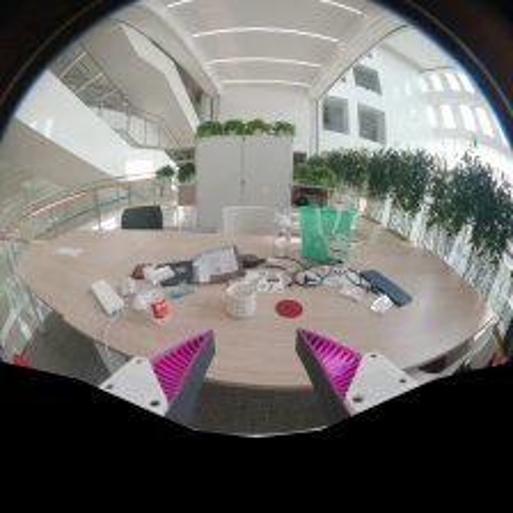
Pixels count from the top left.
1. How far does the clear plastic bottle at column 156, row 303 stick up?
About 70 millimeters
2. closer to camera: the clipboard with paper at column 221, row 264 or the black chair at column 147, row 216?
The clipboard with paper
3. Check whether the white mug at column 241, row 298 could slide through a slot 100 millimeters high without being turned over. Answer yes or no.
Yes
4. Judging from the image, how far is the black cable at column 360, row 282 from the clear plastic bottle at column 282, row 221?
About 432 millimeters
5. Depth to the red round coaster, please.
About 627 millimeters
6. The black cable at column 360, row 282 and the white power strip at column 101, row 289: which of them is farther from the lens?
The black cable
